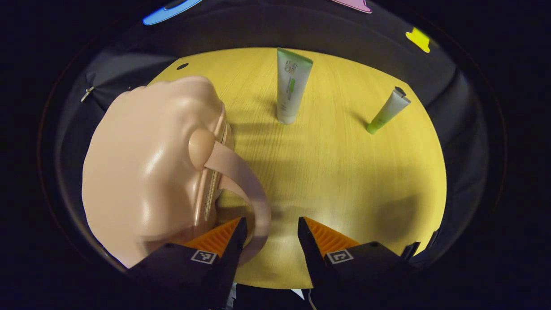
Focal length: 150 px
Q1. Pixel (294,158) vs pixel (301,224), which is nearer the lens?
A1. Pixel (301,224).

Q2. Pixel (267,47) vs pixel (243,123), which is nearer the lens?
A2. Pixel (243,123).

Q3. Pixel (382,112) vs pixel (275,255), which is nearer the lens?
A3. Pixel (275,255).

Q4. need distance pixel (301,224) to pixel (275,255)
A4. Approx. 0.096 meters.

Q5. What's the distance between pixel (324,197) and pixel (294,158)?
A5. Approx. 0.085 meters.

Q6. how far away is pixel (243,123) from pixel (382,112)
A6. Approx. 0.262 meters.

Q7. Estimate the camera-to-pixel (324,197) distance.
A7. Approx. 0.200 meters.

